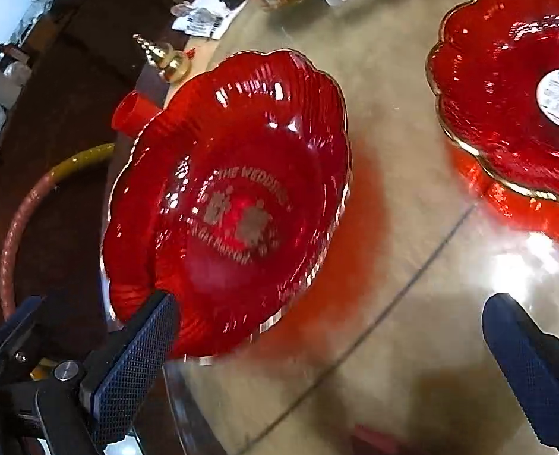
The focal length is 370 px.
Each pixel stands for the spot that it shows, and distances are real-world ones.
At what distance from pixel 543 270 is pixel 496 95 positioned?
10.1cm

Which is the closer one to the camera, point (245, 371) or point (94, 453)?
point (94, 453)

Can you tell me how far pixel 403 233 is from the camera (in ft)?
0.702

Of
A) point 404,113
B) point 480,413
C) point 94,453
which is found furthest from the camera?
point 404,113

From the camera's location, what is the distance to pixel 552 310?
5.97 inches

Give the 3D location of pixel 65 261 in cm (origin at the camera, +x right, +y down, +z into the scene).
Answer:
(-63.4, 11.0, 94.5)

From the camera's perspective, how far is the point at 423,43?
0.245m

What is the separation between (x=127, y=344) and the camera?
0.087 m

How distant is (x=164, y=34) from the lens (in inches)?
20.74

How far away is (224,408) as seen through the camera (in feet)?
0.817

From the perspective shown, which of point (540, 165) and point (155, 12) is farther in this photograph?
point (155, 12)

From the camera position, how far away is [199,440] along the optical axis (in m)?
0.252

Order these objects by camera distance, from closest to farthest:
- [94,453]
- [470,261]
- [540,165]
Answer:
[94,453] → [540,165] → [470,261]

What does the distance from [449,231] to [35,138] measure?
1.089 metres

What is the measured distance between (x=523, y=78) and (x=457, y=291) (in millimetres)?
130

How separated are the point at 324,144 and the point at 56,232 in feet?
3.267

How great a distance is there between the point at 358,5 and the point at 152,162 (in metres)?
0.235

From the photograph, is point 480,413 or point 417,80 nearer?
point 480,413

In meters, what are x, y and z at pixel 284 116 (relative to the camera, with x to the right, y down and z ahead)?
(0.002, -0.072, 0.231)

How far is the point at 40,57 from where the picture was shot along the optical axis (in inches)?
34.52

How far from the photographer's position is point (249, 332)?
162 millimetres

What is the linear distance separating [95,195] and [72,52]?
477 millimetres

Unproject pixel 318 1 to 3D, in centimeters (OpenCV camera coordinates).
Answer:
(3.5, -23.4, 32.9)
